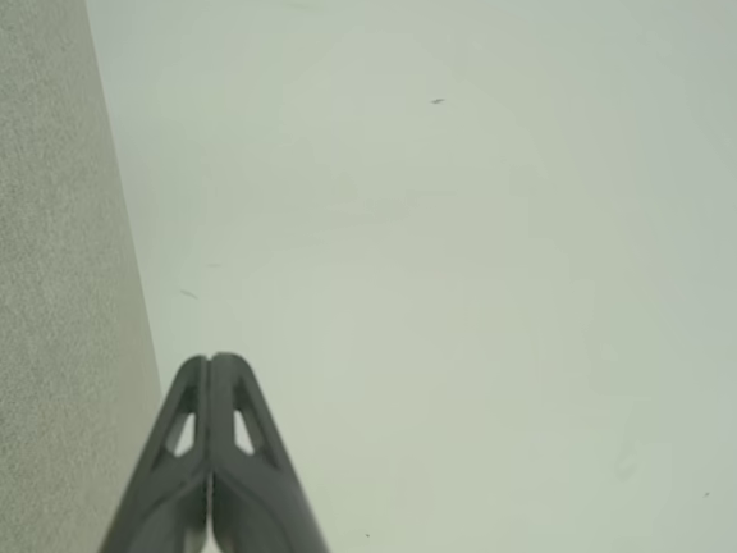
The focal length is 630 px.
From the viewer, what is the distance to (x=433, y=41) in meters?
0.557

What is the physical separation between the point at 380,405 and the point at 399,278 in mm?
143

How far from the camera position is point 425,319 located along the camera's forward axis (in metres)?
0.645

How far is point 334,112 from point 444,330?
23.6 centimetres

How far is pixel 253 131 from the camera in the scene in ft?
1.858

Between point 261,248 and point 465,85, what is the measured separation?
8.72 inches

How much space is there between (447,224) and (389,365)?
0.500 feet

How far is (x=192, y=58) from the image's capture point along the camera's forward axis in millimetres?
537

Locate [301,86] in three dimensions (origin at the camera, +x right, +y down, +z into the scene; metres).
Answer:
(-0.058, -0.162, 0.559)

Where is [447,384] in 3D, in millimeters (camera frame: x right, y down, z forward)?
(77, 108, 648)

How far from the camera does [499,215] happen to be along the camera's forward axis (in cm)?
61.0

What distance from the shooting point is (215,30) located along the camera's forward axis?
0.533m

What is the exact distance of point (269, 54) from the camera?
546mm

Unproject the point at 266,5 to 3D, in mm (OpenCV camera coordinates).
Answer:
(-84, -221, 532)

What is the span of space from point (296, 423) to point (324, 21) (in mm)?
393

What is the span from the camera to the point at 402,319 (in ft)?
2.111

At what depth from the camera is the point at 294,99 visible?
56.1 centimetres
